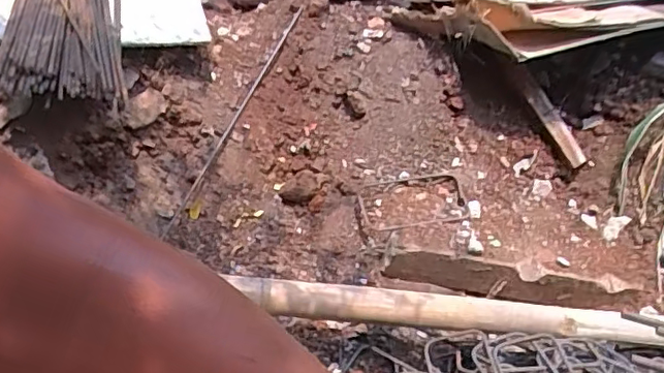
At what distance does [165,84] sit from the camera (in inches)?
52.20

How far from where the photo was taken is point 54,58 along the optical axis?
1142 mm

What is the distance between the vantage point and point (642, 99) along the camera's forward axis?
1703 millimetres

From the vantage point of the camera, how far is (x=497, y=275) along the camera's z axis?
54.22 inches

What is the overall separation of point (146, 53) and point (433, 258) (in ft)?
2.483

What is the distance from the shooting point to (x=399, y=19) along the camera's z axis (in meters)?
1.512

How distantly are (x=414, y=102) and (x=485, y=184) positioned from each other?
0.263 meters

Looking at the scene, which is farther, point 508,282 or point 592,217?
point 592,217

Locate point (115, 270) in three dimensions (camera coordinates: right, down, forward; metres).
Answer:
(-0.083, 0.032, 0.229)

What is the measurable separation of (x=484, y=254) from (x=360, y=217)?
28.3 centimetres

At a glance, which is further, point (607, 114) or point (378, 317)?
point (607, 114)

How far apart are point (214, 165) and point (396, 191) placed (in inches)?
16.29

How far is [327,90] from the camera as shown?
4.844 feet

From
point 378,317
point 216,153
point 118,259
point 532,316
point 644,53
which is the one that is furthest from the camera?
point 644,53

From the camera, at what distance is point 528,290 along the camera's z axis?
1414 mm

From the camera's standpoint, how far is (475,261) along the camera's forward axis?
134.5 cm

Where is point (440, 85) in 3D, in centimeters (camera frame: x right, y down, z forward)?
(26.4, -24.7, 150.5)

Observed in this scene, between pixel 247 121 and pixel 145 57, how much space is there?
26.6 cm

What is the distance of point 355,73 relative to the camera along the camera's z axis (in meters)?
1.459

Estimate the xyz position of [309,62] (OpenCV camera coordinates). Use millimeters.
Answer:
(-56, -300, 1480)

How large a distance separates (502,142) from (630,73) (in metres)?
0.445

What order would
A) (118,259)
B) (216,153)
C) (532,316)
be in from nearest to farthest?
(118,259) → (532,316) → (216,153)

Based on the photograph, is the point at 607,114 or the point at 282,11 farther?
the point at 607,114
